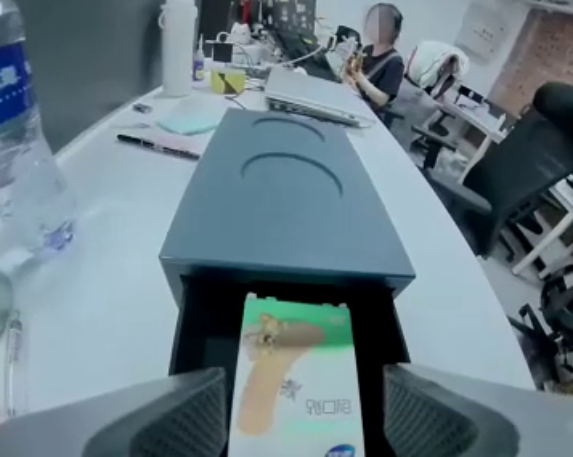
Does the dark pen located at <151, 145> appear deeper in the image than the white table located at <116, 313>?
yes
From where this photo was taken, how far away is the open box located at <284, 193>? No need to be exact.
7 in
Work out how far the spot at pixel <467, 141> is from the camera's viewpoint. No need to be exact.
107 in
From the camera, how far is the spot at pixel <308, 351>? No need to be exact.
4 in
